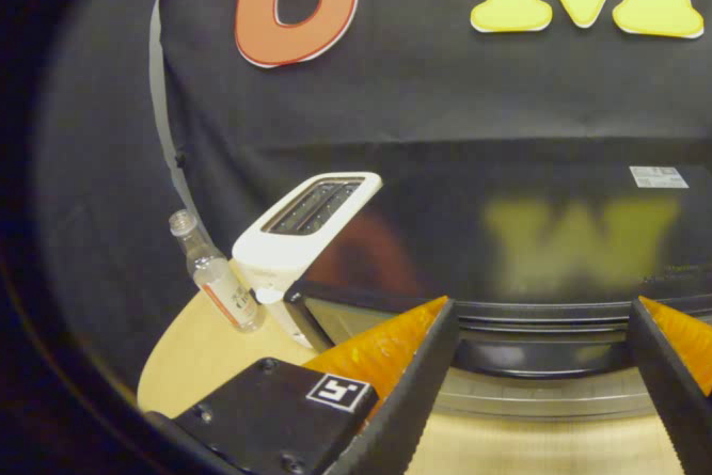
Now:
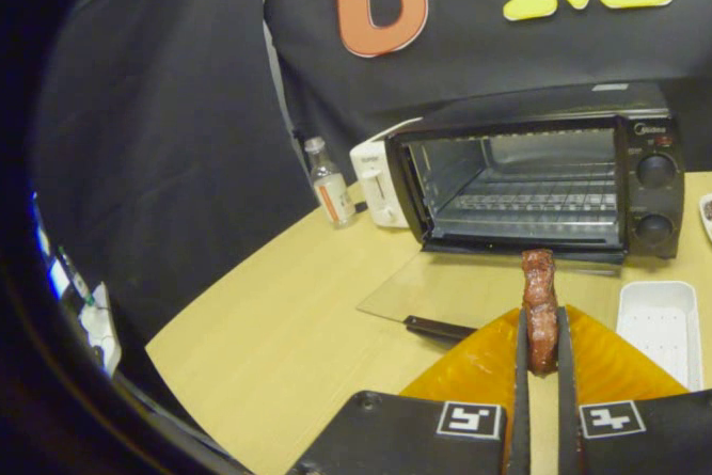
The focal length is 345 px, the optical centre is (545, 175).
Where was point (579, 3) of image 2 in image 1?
[583, 19]
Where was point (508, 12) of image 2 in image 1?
[478, 18]
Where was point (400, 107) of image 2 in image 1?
[308, 145]
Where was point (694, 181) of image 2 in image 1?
hidden
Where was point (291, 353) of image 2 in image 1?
out of view
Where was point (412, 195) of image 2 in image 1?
hidden
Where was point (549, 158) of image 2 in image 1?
hidden
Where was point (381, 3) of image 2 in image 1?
out of view
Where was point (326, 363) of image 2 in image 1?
out of view
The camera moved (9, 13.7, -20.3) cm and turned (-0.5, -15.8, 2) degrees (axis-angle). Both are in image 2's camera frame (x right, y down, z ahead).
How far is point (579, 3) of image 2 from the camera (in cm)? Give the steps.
In image 1: (583, 19)
Lens distortion: too large to triangulate
Estimated depth ≈ 60.3 cm
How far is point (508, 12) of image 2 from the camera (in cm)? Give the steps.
In image 1: (478, 18)
Lens distortion: too large to triangulate
Estimated depth ≈ 63.2 cm
